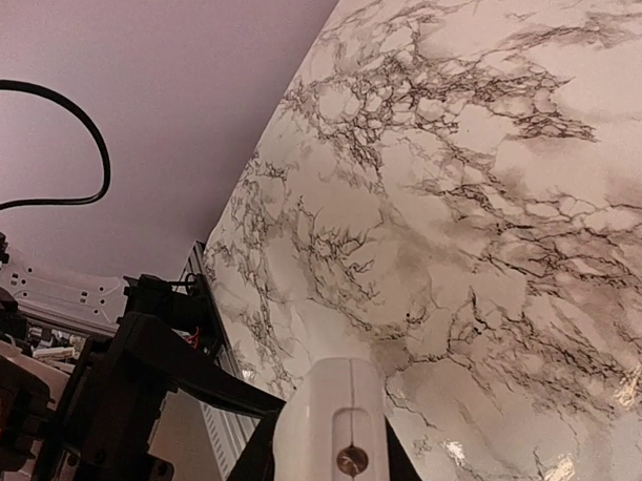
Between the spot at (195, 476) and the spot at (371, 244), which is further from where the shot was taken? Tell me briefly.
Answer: The more distant is the spot at (195, 476).
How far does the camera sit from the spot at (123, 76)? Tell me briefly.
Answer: Estimated at 54.4 cm.
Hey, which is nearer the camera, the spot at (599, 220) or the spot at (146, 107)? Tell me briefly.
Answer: It's the spot at (599, 220).
